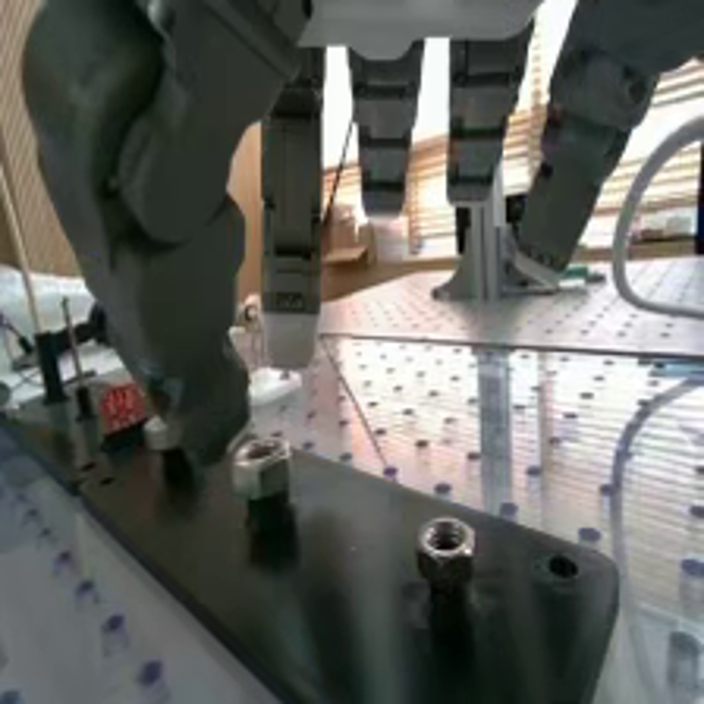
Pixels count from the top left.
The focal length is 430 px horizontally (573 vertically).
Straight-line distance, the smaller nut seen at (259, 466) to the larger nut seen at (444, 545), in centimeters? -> 6.1 cm
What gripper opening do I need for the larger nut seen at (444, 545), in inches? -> 0.5 in
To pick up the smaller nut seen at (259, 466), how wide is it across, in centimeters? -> 1.7 cm
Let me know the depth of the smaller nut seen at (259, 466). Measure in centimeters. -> 13.4 cm
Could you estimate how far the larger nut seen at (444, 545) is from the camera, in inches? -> 4.0 in
